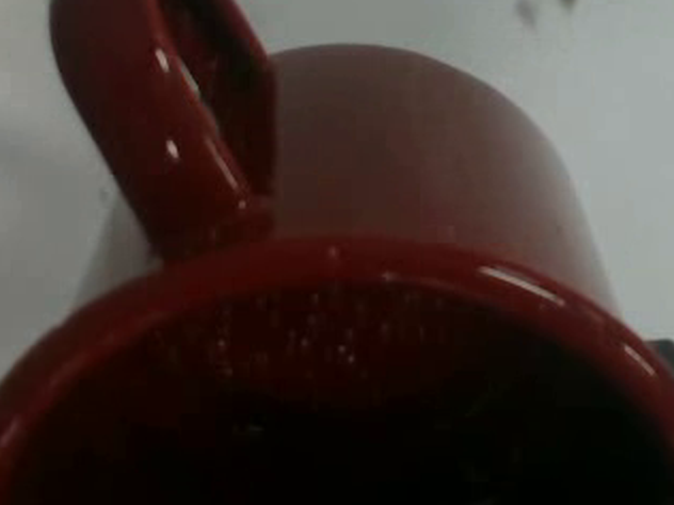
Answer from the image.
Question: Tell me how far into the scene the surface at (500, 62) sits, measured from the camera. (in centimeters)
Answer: about 31.3 cm

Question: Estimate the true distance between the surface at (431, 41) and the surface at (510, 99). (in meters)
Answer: about 0.024 m

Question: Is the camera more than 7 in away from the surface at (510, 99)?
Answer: yes

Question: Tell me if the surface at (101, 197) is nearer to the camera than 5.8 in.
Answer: no

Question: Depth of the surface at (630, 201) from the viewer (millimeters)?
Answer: about 315 mm

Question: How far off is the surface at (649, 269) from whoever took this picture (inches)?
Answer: about 12.5 in

